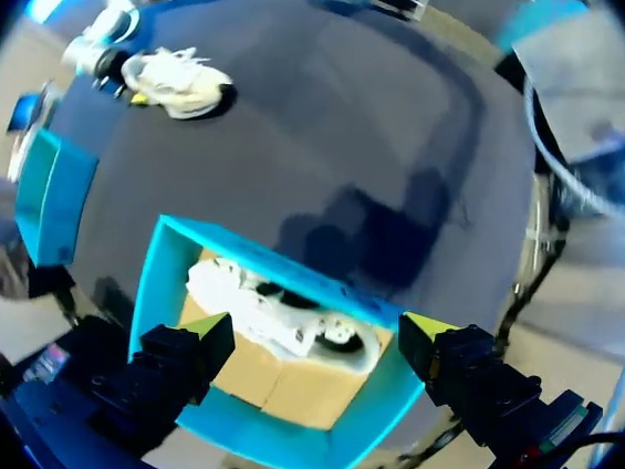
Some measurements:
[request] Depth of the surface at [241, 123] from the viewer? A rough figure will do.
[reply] 38cm
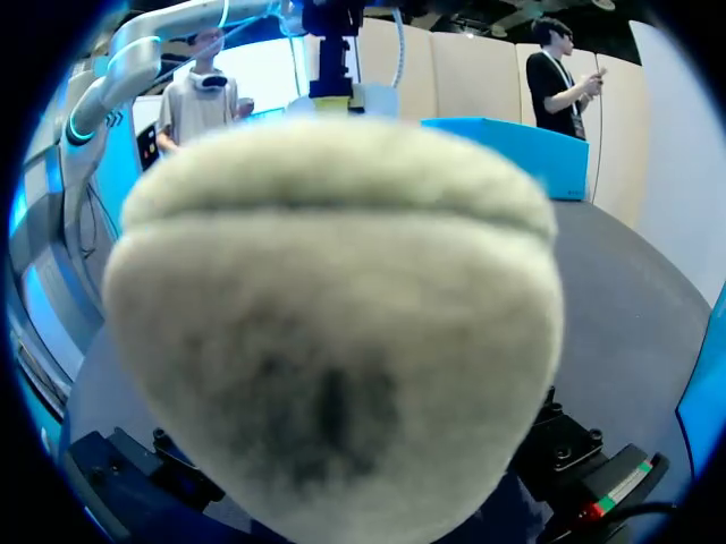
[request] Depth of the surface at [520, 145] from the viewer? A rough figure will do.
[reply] 31cm
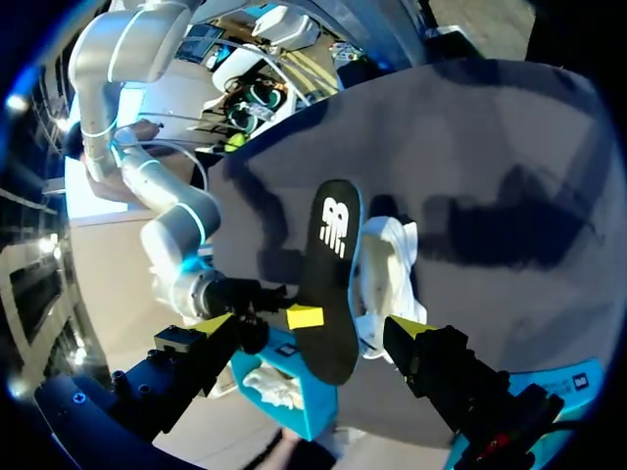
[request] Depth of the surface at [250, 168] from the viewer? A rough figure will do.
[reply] 65cm
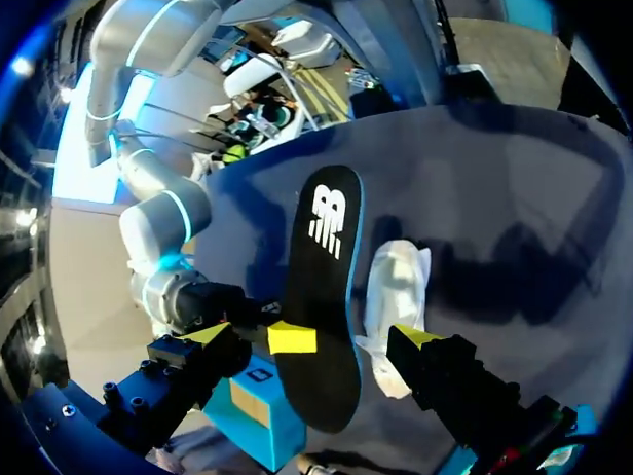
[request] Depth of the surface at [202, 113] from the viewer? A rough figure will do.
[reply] 174cm
